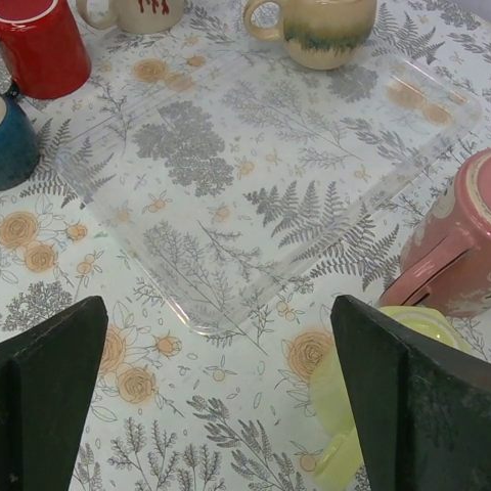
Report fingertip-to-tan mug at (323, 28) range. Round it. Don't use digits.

Fifteen inches.

